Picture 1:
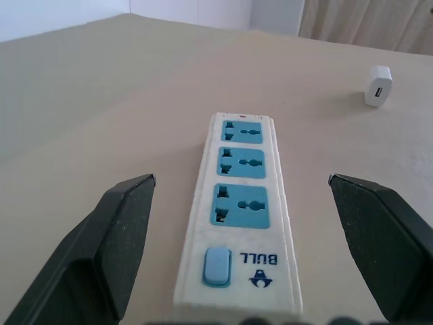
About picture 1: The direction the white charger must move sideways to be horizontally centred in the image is left.
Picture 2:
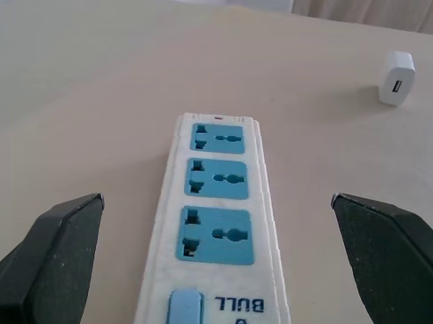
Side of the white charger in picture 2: right.
